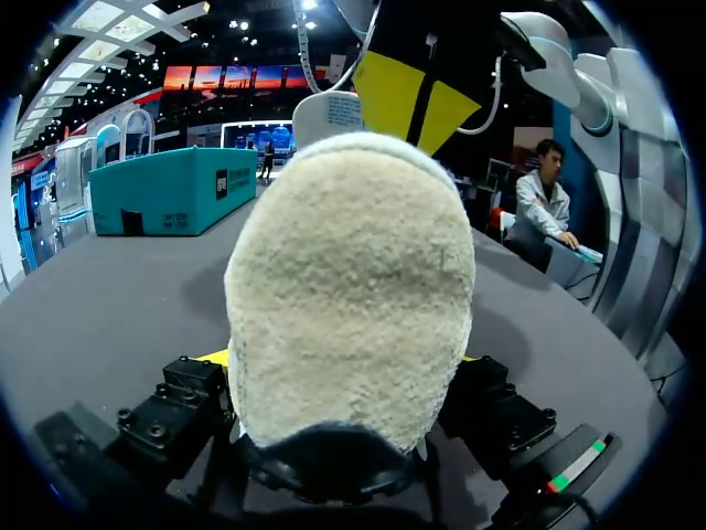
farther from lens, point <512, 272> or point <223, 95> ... point <223, 95>
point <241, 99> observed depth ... 13 feet
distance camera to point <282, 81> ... 12 feet
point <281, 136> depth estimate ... 15 feet
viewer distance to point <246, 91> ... 12 feet
